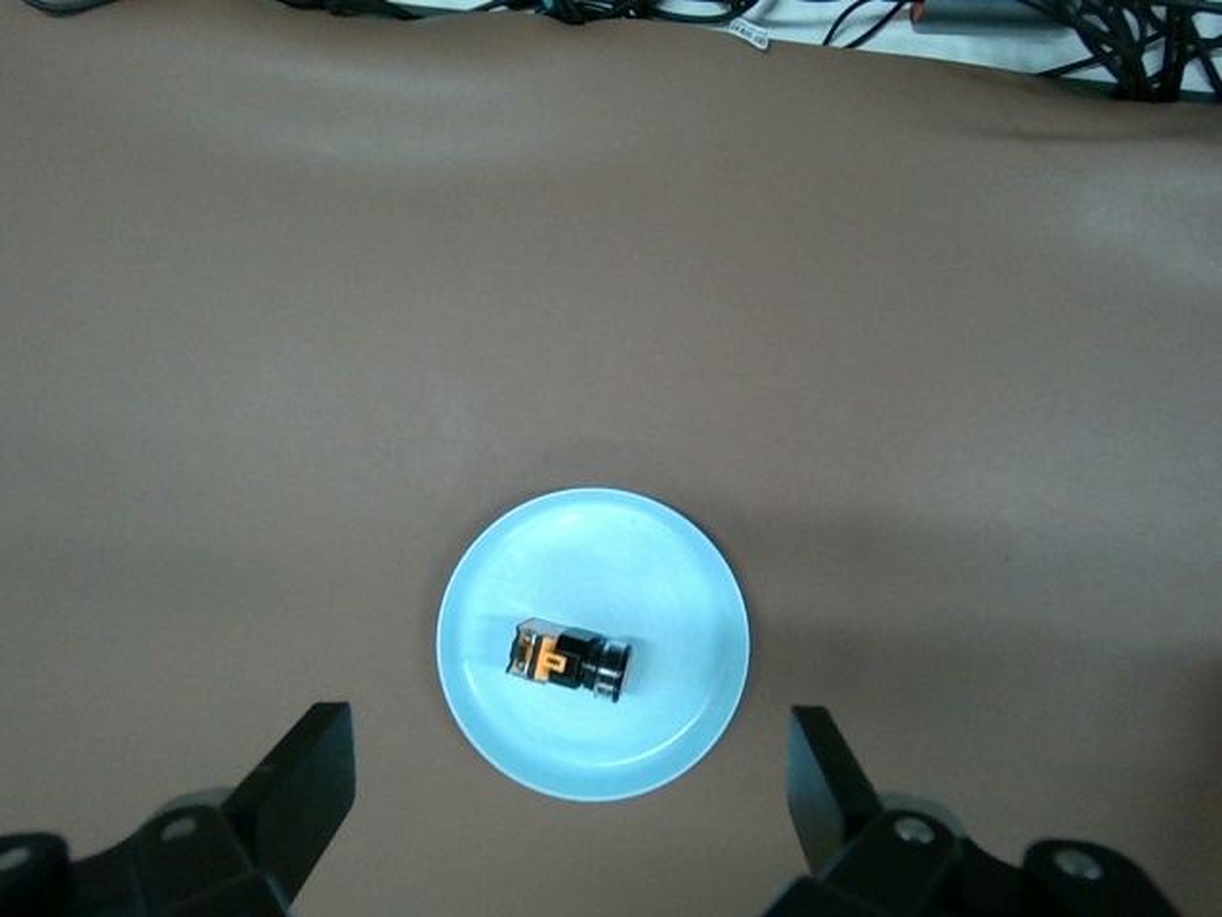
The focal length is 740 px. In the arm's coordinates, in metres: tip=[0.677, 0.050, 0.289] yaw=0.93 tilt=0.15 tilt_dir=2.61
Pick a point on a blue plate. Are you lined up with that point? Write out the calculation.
Blue plate: at (604, 562)
Where the gripper would land: (610, 596)
Error right in the picture ≈ -0.003 m
Error up in the picture ≈ 0.020 m
Picture right, in the arm's axes = (cos(yaw), sin(yaw)) = (cos(0.93), sin(0.93)) = (0.598, 0.802)
Picture up, in the arm's axes = (-sin(yaw), cos(yaw)) = (-0.802, 0.598)
Move = error right × picture right + error up × picture up = -0.003 × (0.598, 0.802) + 0.020 × (-0.802, 0.598) = (-0.018, 0.010) m
Target = tip + move = (0.677, 0.050) + (-0.018, 0.010) = (0.659, 0.060) m
Distance to move = √((-0.018)² + 0.010²) = 0.021 m
Lined up (within 0.02 m)? 0.021 ≥ 0.02, so no
